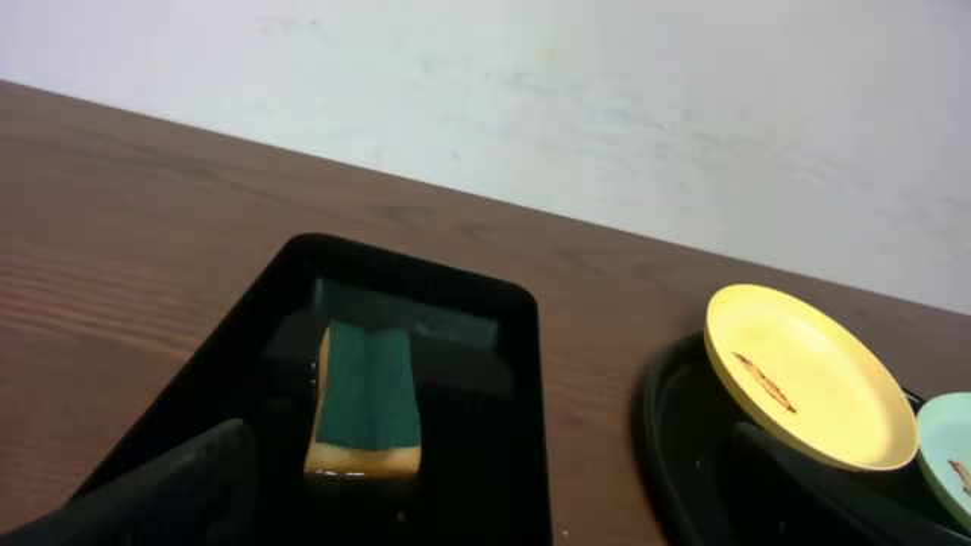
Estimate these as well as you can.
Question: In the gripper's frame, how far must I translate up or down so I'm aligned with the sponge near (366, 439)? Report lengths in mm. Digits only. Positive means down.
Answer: 107

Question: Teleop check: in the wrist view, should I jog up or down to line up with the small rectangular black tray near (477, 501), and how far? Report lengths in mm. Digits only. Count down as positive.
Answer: 151

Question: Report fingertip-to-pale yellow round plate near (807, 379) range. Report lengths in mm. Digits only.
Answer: 431

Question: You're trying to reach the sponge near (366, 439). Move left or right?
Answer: left

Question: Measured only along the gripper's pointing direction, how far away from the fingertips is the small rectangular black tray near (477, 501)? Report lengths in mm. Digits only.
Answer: 110

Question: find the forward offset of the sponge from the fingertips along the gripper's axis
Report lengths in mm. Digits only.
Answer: 110

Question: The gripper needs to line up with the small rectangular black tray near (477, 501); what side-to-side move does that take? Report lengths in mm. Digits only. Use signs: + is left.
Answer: 6

